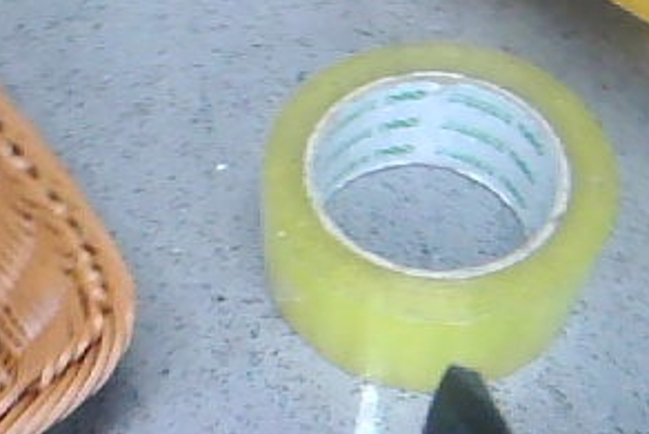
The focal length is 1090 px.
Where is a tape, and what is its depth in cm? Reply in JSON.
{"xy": [470, 110], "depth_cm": 37.4}
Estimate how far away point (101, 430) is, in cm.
35.8
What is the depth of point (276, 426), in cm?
35.4
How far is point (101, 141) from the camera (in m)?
0.42
